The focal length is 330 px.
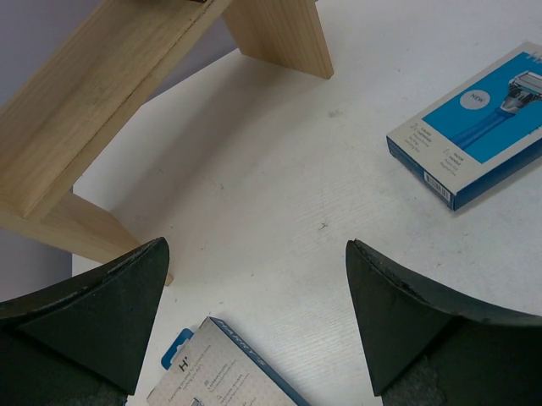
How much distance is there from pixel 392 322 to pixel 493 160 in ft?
1.02

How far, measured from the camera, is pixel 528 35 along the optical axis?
41.0cm

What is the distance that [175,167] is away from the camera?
1.791 ft

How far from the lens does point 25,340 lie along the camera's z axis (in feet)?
0.20

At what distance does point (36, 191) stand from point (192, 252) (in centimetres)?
21.4

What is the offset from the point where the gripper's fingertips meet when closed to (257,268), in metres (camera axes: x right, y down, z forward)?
(-0.009, 0.059, 0.265)

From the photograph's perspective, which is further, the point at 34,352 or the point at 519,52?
the point at 519,52

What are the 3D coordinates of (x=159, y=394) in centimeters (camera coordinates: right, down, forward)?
(-11.8, 20.2, 35.5)

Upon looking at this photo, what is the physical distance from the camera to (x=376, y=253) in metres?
0.12

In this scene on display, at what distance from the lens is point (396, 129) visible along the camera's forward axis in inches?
15.25

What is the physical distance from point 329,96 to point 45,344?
1.579 ft

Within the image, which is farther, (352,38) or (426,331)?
(352,38)

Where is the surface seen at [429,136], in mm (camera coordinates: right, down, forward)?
(177, -78, 366)

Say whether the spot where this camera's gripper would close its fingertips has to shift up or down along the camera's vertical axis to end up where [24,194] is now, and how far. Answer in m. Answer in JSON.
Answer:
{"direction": "up", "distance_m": 0.028}

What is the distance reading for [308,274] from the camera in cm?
38.7

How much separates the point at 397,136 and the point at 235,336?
29.4 centimetres

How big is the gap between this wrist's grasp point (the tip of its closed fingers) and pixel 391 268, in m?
0.06

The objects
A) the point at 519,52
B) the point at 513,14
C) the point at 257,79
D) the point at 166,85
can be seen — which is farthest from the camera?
the point at 166,85

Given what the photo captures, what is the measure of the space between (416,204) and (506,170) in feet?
0.30

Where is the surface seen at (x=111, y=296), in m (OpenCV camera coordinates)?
(-0.046, 0.026, 0.095)

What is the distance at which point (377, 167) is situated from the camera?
41.1 centimetres

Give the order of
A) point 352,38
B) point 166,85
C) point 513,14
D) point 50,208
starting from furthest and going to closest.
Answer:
point 166,85 → point 352,38 → point 513,14 → point 50,208

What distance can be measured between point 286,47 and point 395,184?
270 millimetres

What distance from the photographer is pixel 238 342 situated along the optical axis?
14.03 inches

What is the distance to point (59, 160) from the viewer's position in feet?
0.96

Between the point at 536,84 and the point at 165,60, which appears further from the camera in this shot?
the point at 536,84

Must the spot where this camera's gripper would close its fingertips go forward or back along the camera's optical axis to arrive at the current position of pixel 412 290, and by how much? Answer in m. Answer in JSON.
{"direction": "back", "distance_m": 0.062}
